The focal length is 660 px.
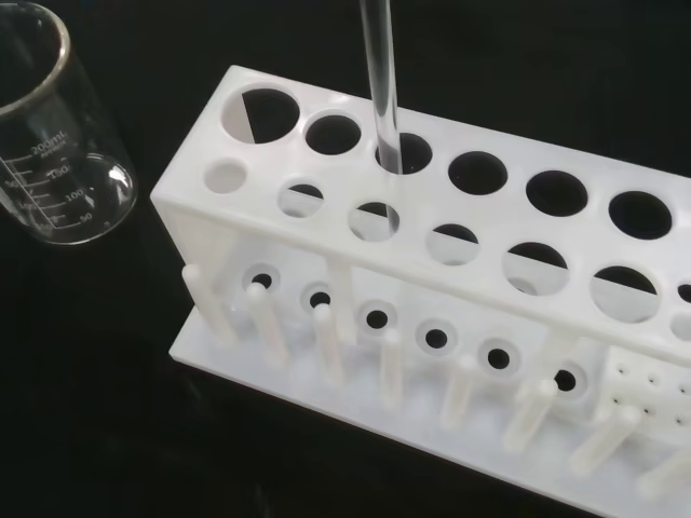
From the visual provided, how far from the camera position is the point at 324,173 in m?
0.242

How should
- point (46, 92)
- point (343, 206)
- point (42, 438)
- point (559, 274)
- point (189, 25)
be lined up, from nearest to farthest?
point (343, 206)
point (46, 92)
point (42, 438)
point (559, 274)
point (189, 25)

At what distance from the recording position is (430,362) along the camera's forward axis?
29.0 cm

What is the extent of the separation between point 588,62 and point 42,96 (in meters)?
0.292

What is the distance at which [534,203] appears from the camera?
336 mm

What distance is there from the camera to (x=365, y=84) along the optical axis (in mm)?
384

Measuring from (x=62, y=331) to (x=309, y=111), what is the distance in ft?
0.525

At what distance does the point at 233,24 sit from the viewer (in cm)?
41.5

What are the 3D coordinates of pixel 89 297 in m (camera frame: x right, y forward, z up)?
(-0.126, 0.321, -0.018)

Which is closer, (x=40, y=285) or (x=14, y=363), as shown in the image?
(x=14, y=363)

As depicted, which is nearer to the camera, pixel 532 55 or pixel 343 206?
pixel 343 206

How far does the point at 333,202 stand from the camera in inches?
9.24

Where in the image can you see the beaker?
(54, 141)

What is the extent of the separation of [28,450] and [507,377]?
208 mm

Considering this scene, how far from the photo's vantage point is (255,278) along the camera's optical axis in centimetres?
31.9

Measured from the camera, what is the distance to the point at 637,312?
299 mm

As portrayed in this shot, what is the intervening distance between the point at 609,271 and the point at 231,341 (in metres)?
0.181

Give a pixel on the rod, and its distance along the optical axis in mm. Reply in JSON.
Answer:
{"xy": [380, 76], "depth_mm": 196}

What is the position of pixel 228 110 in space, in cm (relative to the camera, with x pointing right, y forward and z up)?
(-4.8, 26.6, 6.0)
